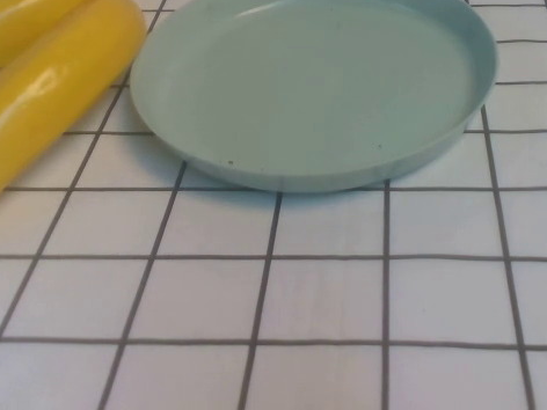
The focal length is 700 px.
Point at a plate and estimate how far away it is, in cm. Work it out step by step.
Location: (306, 79)
Opposite edges: (131, 79), (494, 79)
Apparent size = 494 − 131 = 363 px
Physical size ≈ 18.8 cm
Distance = focal length × physical size ÷ apparent size = 700 × 18.8 ÷ 363 = 36.3 cm
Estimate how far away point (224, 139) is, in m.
0.354
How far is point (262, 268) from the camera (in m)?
0.297
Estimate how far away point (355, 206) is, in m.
0.321
